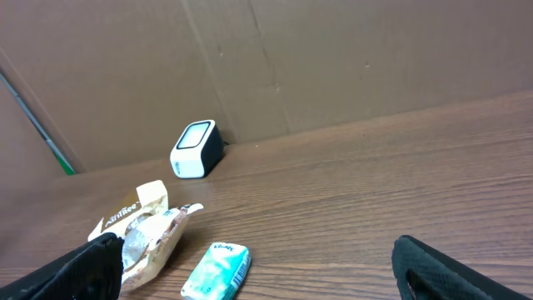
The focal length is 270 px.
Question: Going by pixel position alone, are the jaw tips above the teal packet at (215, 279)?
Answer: yes

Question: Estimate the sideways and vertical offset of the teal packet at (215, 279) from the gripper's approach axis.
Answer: left 0.054 m and down 0.181 m

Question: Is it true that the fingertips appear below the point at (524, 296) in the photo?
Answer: no

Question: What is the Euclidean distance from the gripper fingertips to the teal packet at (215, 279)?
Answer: 0.233 m

